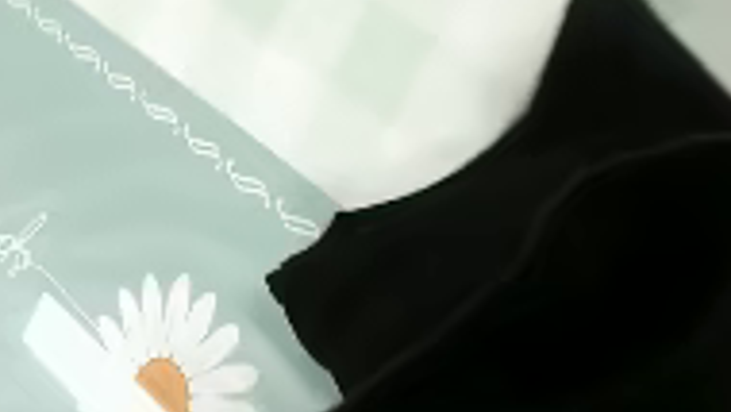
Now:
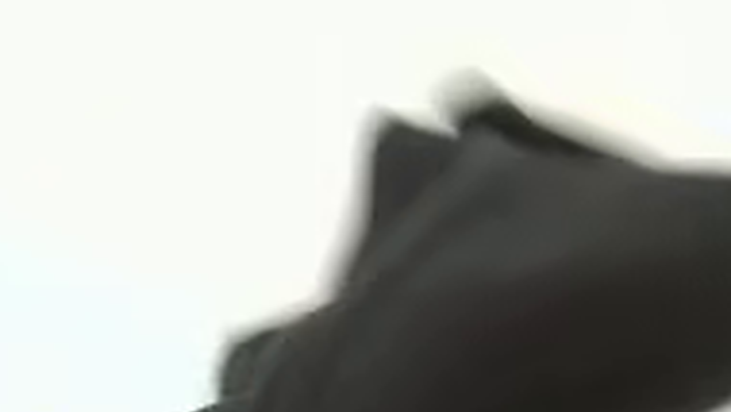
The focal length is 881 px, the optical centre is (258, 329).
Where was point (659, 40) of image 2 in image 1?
out of view
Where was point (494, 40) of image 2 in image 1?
out of view
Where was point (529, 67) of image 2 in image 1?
out of view
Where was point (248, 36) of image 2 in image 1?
out of view
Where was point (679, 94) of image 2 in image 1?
out of view
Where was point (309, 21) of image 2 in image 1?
out of view
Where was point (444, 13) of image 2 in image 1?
out of view
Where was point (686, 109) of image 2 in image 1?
out of view
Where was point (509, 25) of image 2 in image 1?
out of view
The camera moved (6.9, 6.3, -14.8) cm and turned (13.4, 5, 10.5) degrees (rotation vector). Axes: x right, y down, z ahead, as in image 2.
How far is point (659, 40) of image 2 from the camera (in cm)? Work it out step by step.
In image 1: out of view, so can't triangulate
Depth ≈ 37.2 cm
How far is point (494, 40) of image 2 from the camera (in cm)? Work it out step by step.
In image 1: out of view, so can't triangulate
Depth ≈ 41.4 cm
